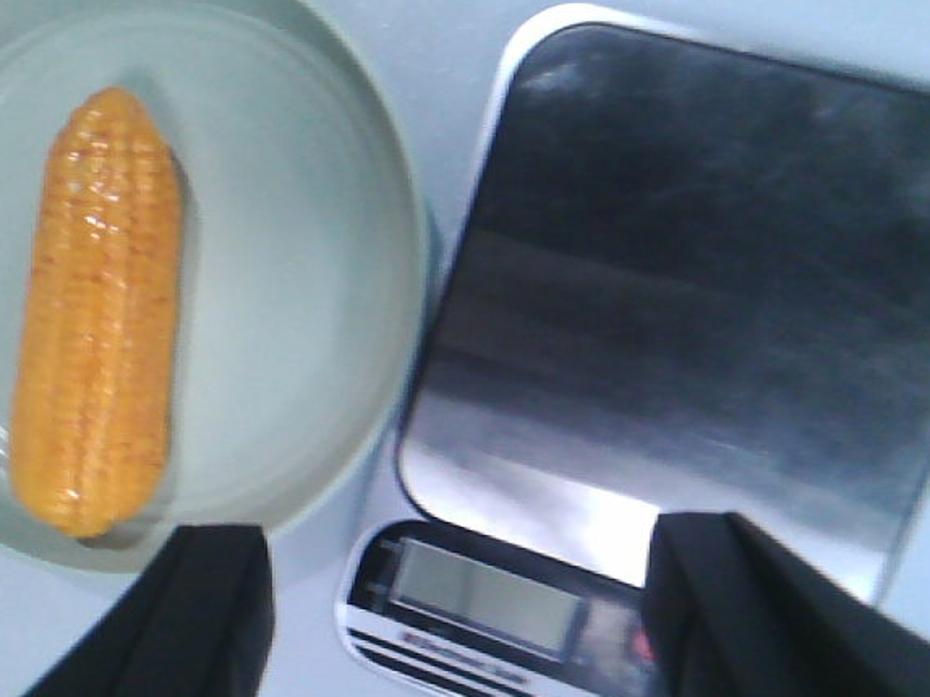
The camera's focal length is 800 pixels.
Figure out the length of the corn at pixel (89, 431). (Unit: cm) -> That's around 13.4 cm.
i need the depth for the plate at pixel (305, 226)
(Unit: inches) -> I'd say 10.2 in.
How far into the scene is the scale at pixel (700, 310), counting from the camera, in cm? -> 21.1 cm from the camera.
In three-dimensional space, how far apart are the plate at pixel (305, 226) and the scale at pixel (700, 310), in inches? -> Around 5.0 in.
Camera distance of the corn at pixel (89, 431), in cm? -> About 23.7 cm.
